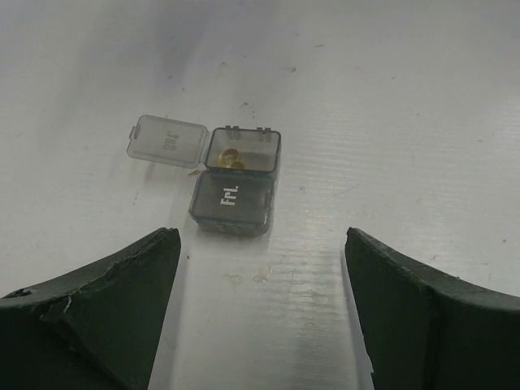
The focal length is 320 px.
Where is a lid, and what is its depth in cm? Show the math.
Position in the image: (159, 140)
Endpoints: (130, 134), (203, 148)
Size in the image = √((203 − 130)² + (148 − 134)²) = 74 px
Real size ≈ 4.0 cm
Distance = focal length × real size / size in the image = 320 × 4.0 / 74 = 17.3 cm
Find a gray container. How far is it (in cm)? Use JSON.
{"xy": [233, 194], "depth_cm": 15.7}
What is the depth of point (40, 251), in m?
0.178
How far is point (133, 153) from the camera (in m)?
0.168
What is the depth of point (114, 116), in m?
0.217
